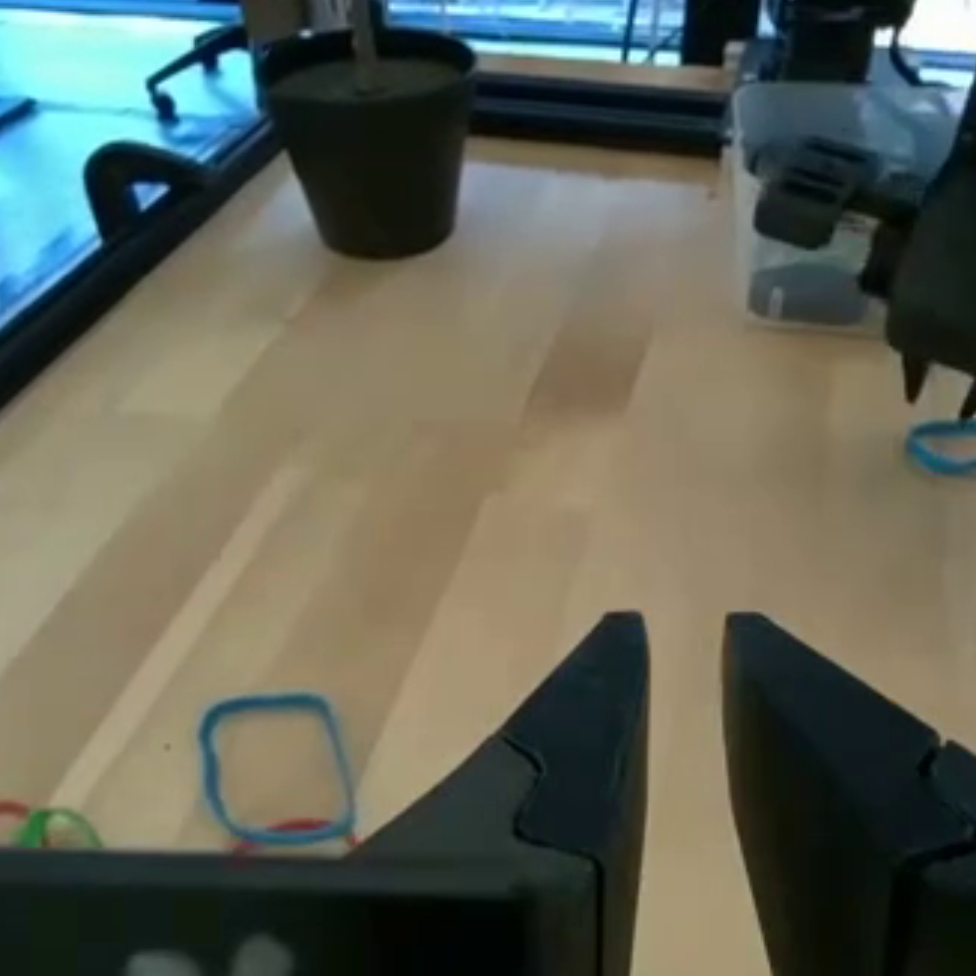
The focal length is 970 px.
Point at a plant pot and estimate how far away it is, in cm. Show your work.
Pixel: (371, 144)
Opposite edges: (285, 143), (464, 143)
Apparent size = 464 - 285 = 179 px
Physical size ~ 9.6 cm
Depth = focal length * physical size / apparent size = 970 * 9.6 / 179 = 52.0 cm
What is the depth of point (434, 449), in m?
0.439
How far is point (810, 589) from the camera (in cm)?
37.7
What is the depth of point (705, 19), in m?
0.979
